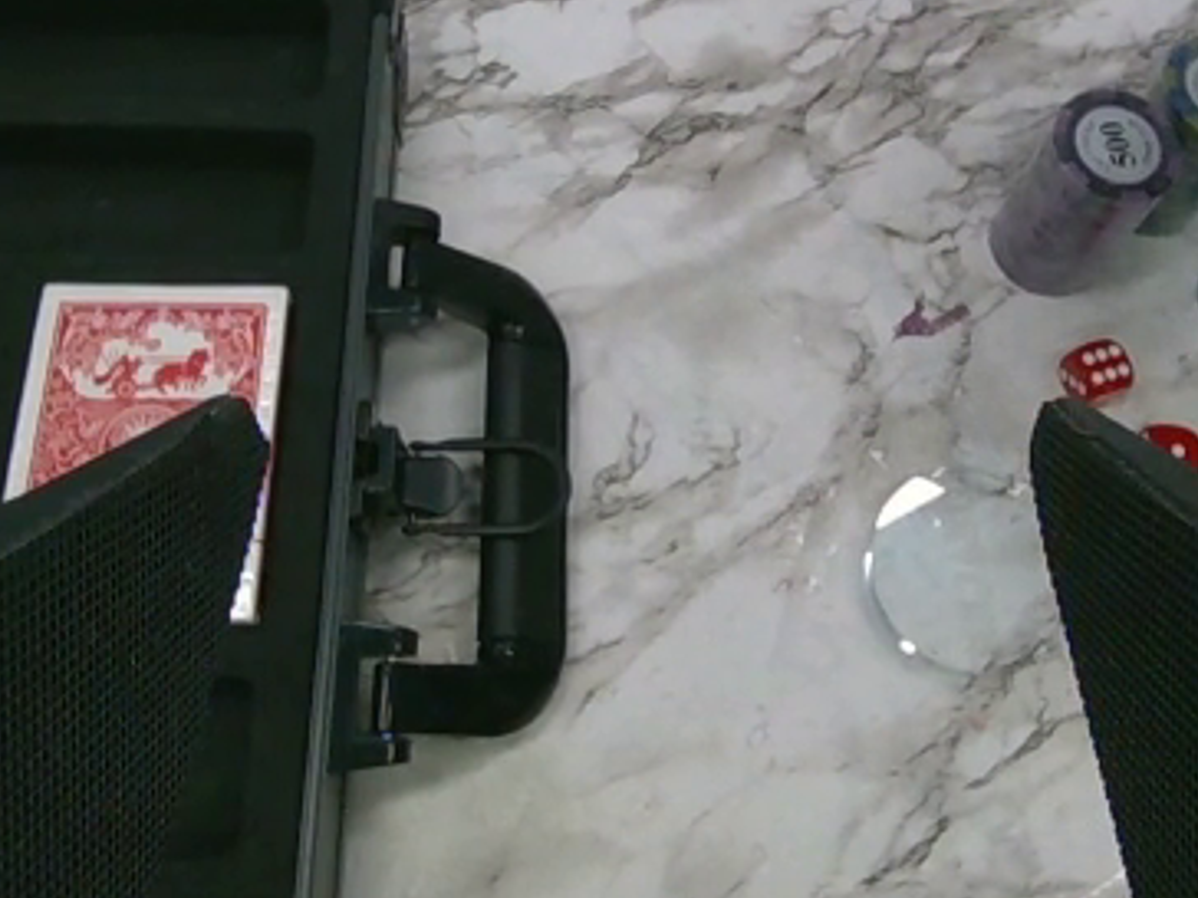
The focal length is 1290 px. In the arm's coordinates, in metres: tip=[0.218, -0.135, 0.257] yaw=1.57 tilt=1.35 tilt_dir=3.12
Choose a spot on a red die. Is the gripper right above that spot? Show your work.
Red die: at (1097, 373)
Where the gripper would land: (602, 723)
Error right in the image ≈ 0.153 m
Error up in the image ≈ 0.104 m
Image right, in the arm's axes = (cos(yaw), sin(yaw)) = (cos(1.57), sin(1.57)) = (0.001, 1.000)
Image up, in the arm's axes = (-sin(yaw), cos(yaw)) = (-1.000, 0.001)
Move = error right × image right + error up × image up = 0.153 × (0.001, 1.000) + 0.104 × (-1.000, 0.001) = (-0.104, 0.153) m
Goal = tip + move = (0.218, -0.135) + (-0.104, 0.153) = (0.114, 0.018) m
Length of the move = √((-0.104)² + 0.153²) = 0.185 m
Lined up (within 0.02 m)? 0.185 ≥ 0.02, so no
